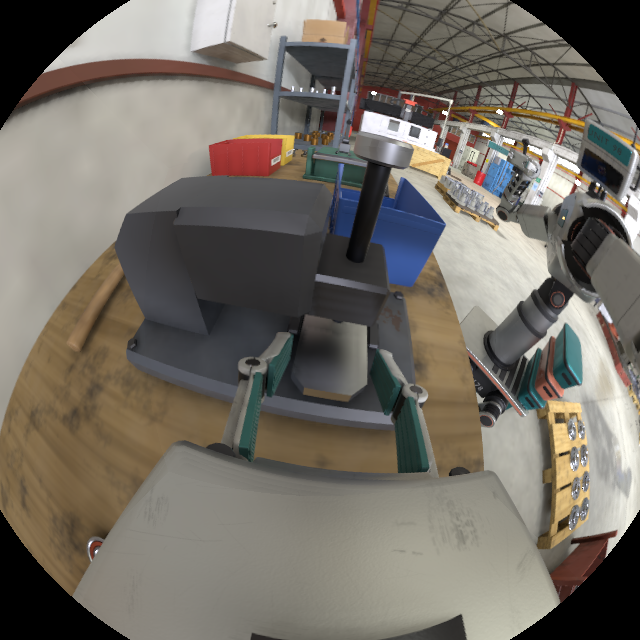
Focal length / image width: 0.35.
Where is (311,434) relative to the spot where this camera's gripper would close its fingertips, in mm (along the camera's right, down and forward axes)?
(-18, 75, 25)

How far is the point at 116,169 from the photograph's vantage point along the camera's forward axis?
0.302 m

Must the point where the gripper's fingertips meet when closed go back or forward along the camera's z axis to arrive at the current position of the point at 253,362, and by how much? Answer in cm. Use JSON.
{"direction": "back", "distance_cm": 4.6}

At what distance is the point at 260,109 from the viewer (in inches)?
34.67

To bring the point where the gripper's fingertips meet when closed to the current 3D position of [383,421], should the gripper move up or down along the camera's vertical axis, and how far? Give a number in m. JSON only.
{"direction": "down", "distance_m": 0.055}

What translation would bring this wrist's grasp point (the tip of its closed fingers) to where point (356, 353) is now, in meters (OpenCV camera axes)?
(0.021, -0.005, 0.020)

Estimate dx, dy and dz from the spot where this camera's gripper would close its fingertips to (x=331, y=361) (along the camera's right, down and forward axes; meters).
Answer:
(0.000, 0.000, 0.011)

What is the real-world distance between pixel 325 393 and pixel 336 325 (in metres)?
0.069

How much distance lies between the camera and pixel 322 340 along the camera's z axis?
19.4 centimetres

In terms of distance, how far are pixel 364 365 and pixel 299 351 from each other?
55 millimetres

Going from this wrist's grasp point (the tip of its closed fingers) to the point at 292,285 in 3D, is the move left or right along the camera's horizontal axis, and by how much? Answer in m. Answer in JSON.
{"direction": "left", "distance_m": 0.026}

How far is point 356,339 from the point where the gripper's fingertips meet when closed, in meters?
0.042

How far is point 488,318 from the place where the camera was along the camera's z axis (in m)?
0.825

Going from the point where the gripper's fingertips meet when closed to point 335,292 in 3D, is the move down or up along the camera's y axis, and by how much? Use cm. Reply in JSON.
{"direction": "up", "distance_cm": 5.1}

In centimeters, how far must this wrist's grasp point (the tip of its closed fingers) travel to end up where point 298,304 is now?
5.6

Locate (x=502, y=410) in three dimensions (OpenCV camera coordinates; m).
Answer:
(0.718, 0.356, 0.625)

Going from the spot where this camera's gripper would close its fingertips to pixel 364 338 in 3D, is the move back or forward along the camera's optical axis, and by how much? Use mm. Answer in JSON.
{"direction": "forward", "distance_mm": 34}

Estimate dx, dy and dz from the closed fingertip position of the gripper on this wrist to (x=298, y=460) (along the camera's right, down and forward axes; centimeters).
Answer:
(-2.9, 9.5, 0.8)

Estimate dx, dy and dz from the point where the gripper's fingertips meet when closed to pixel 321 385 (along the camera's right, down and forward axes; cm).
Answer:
(-0.9, 1.5, -0.6)
